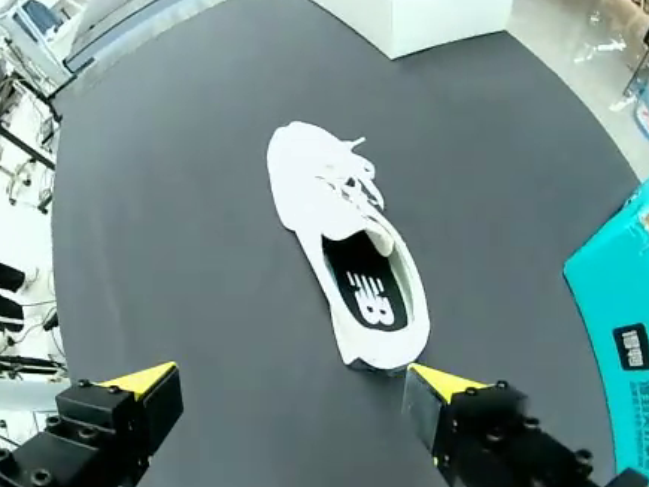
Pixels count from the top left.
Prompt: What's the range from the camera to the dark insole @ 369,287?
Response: 29.0 centimetres.

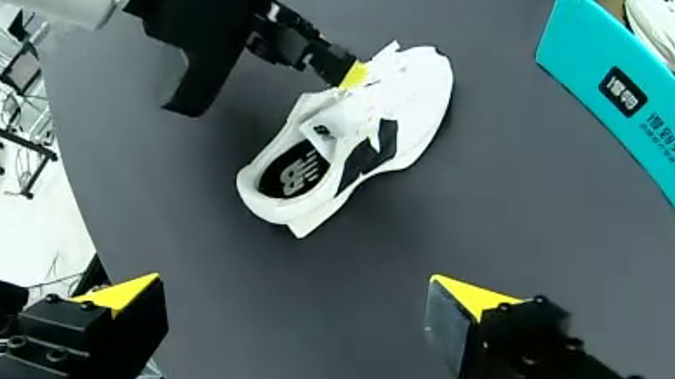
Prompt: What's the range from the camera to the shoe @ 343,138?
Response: 38.5 centimetres.

